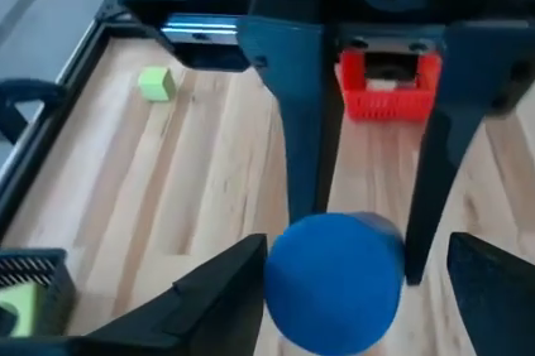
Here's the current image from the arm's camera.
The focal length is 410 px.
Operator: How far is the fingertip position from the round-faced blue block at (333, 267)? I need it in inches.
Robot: The fingertips are 0.7 in from the round-faced blue block at (333, 267).
